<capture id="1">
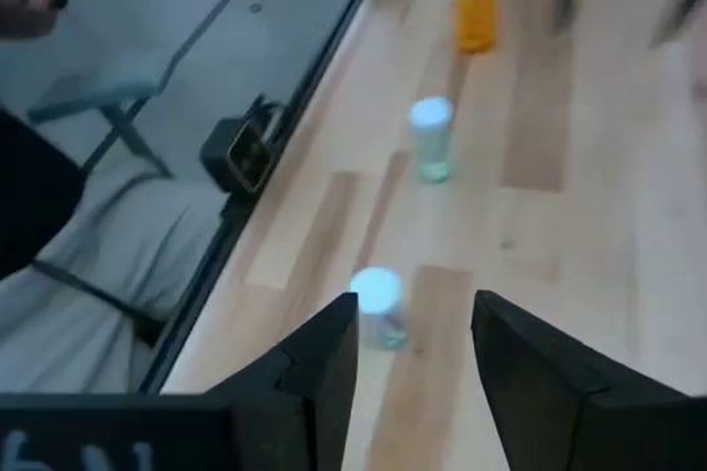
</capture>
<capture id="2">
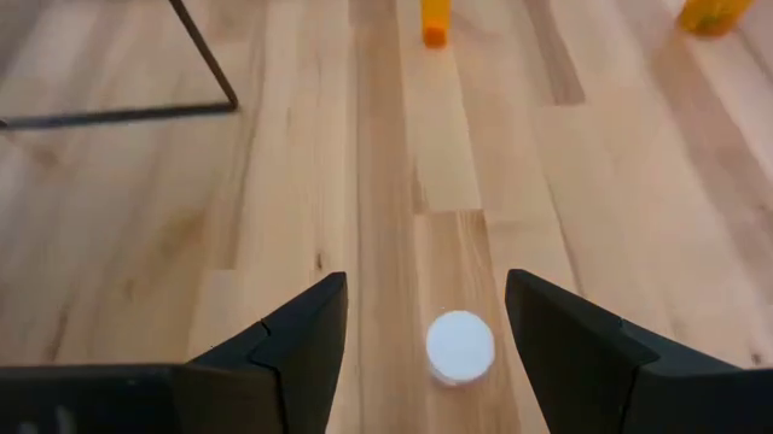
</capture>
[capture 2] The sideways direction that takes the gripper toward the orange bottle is right.
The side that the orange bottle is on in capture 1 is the right.
